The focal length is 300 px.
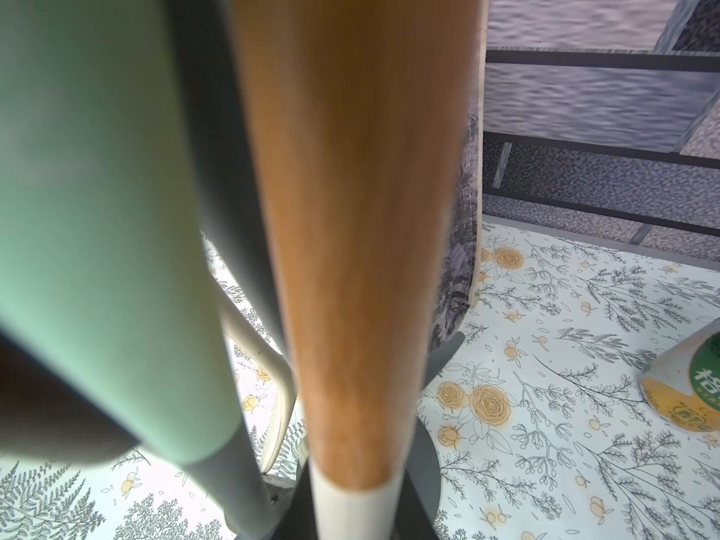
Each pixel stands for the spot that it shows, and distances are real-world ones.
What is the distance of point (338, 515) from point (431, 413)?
0.298 meters

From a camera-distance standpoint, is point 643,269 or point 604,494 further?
point 643,269

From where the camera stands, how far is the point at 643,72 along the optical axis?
347 mm

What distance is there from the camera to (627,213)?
453 mm

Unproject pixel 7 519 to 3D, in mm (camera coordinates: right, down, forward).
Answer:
(-361, 237, 293)

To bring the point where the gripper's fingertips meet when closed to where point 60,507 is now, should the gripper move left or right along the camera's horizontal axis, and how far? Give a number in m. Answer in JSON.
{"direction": "left", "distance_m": 0.306}

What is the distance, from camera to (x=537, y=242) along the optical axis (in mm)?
462

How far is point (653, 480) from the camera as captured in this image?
0.931 ft

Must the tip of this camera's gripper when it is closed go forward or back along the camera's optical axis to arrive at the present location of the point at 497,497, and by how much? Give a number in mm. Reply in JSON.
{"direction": "forward", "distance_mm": 187}

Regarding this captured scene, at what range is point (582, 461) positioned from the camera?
0.296 metres

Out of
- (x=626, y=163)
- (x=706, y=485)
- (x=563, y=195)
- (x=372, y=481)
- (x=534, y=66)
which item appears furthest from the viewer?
(x=563, y=195)

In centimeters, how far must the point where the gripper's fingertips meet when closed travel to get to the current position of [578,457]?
31.6

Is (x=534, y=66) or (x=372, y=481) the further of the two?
(x=534, y=66)

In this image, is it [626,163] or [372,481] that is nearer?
[372,481]

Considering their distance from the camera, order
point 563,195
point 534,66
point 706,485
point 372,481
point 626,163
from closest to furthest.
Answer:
point 372,481 < point 706,485 < point 534,66 < point 626,163 < point 563,195

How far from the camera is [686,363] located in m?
0.271

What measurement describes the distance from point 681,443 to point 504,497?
0.181 m

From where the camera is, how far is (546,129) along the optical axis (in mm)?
420

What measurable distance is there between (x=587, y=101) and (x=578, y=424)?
350mm

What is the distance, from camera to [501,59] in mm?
388

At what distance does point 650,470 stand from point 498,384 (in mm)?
138

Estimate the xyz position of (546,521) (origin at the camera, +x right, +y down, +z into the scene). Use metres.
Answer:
(0.163, 0.206, 0.270)

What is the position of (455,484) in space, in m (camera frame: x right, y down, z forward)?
(0.090, 0.190, 0.290)

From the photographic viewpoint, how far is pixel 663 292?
399mm

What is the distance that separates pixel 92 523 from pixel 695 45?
2.463ft

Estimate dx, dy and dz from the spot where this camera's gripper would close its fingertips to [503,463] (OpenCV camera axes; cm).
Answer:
(14.1, 12.4, 20.3)

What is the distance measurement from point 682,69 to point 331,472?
0.500m
